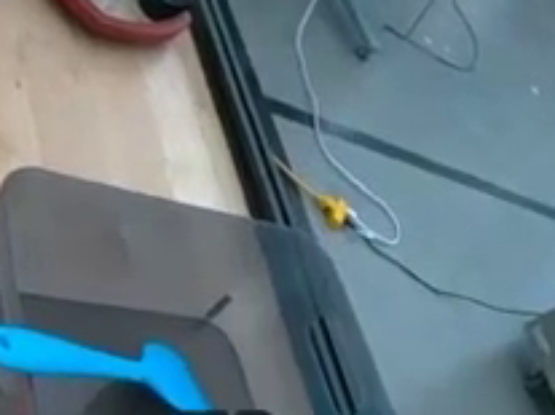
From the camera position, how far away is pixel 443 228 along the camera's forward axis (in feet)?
9.245

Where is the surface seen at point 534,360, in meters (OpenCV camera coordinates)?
(0.742, 0.454, 2.643)

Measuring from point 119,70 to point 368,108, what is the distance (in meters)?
2.473

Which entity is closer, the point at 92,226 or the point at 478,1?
the point at 92,226

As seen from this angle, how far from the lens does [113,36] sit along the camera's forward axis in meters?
0.614

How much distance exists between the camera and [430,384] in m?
2.233

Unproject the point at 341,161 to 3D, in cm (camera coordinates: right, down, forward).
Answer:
(18.2, -13.0, 268.7)

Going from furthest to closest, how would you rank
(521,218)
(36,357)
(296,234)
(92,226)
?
1. (521,218)
2. (296,234)
3. (92,226)
4. (36,357)

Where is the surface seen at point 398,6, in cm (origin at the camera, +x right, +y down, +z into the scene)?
(48.2, -82.6, 383.3)

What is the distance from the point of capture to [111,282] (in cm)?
44.3

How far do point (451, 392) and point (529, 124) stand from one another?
6.338ft

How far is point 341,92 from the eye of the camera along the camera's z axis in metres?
2.989

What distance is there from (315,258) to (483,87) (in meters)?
3.523

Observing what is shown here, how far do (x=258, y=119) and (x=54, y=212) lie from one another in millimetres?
305

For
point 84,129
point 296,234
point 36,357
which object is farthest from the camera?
point 84,129

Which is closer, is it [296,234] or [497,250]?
[296,234]

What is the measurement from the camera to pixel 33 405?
0.299 m

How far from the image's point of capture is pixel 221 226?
1.448 feet

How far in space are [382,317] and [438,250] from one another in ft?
1.627

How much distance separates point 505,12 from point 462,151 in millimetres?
1754

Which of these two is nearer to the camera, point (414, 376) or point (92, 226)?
point (92, 226)

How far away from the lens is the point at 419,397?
2.158 meters

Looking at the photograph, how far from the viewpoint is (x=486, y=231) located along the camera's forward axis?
117.91 inches
